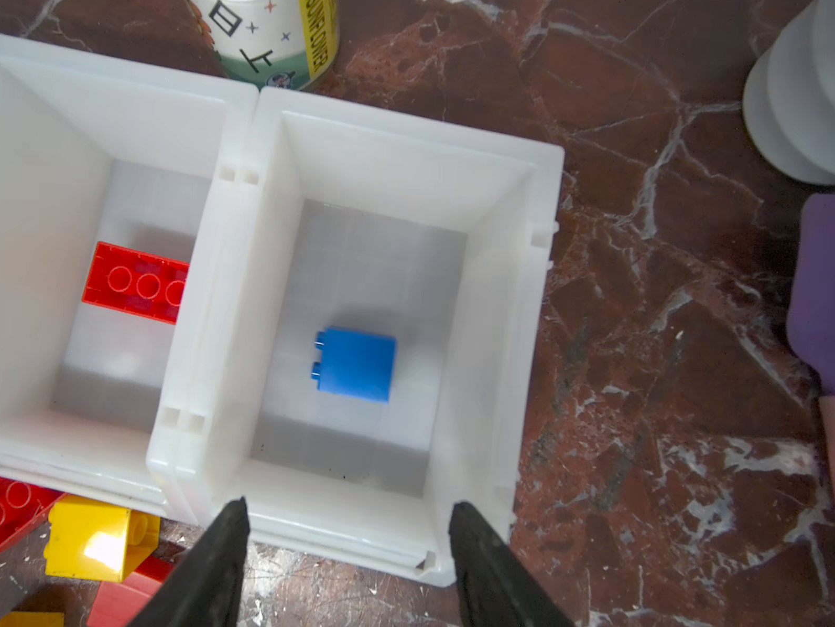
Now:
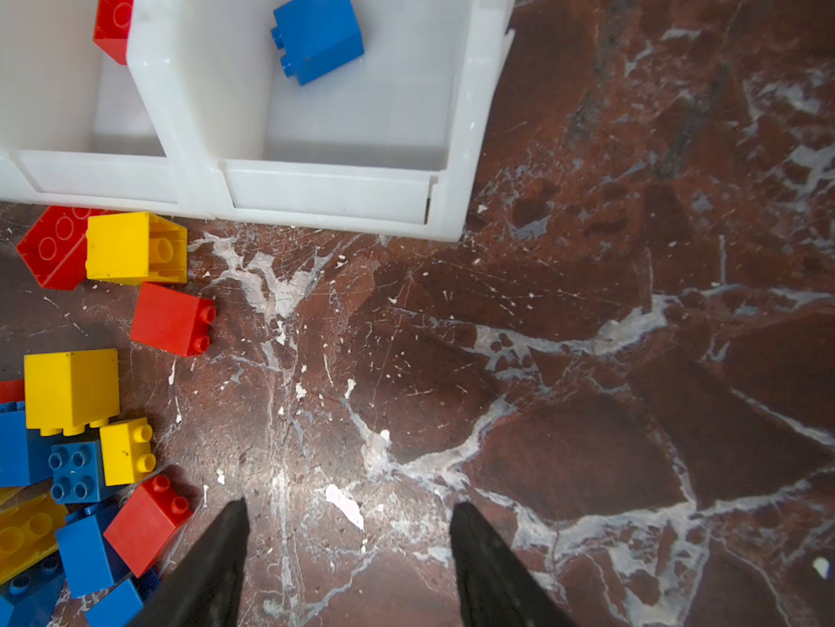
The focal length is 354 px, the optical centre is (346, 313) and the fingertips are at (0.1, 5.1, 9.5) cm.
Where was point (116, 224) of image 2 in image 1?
[89, 520]
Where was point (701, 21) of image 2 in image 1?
[629, 383]
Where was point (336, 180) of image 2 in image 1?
[340, 537]
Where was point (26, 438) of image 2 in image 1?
out of view
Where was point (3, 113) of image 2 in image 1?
out of view
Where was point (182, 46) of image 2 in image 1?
[209, 448]
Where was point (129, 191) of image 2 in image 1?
[110, 491]
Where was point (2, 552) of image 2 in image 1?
out of view
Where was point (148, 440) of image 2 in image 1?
out of view
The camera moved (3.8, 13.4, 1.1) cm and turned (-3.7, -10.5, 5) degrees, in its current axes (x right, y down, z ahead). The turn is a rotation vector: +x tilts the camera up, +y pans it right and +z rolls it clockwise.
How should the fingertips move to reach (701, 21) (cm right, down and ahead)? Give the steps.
In image 1: (629, 383)
Lens distortion: small, but non-square pixels can throw off triangulation
Depth by eye: about 16.1 cm
Right of the camera: about 16.2 cm
Down from the camera: about -12.4 cm
From the fingertips = (right, down, depth) - fingertips = (16.2, -12.4, 16.1) - (0.1, 5.1, 9.5) = (16.1, -17.5, 6.6) cm
Is that point where the fingertips would close? no
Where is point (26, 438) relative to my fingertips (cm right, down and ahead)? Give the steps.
In image 1: out of view, so can't triangulate
Depth by eye: about 19.7 cm
Right of the camera: about -17.8 cm
Down from the camera: about 6.5 cm
From the fingertips = (right, down, depth) - fingertips = (-17.8, 6.5, 19.7) - (0.1, 5.1, 9.5) = (-17.9, 1.4, 10.2) cm
Is that point where the fingertips would close? no
